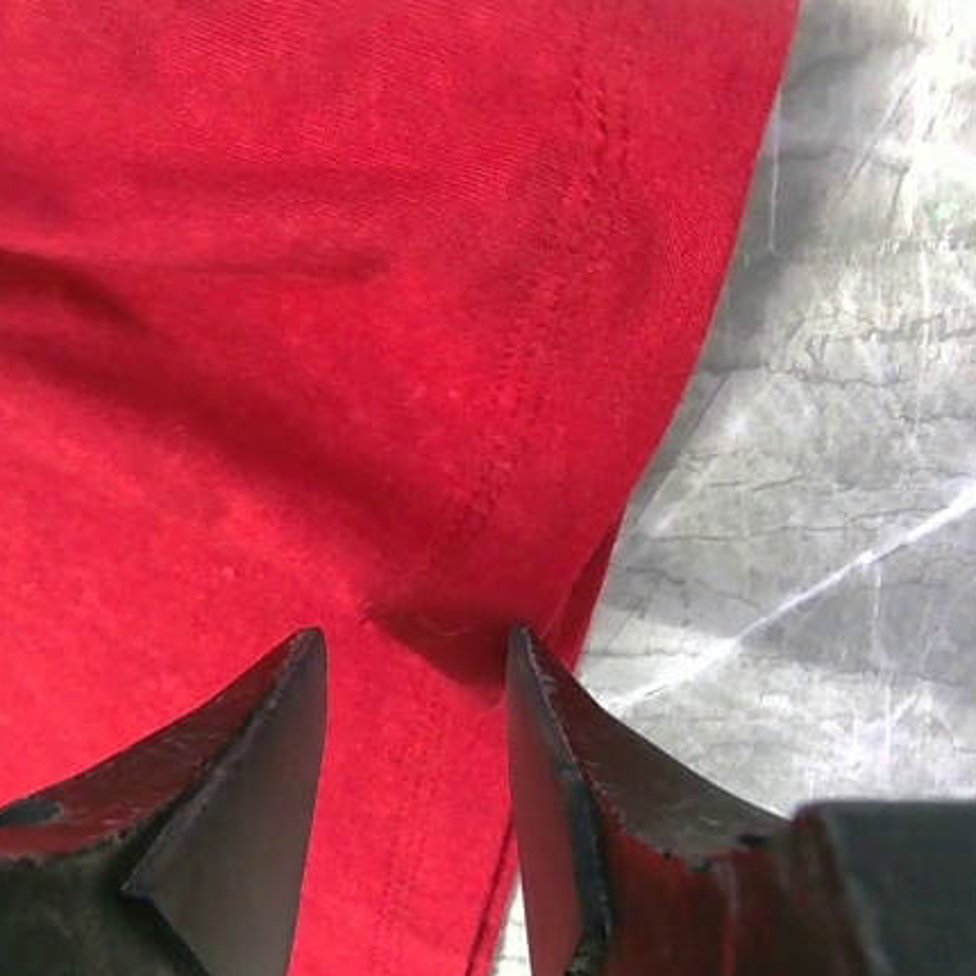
the red cloth at column 150, row 339 offset from gripper (L/R) ... 4.9 centimetres left
the red cloth at column 150, row 339 approach-axis distance ahead of gripper ... 5.2 centimetres
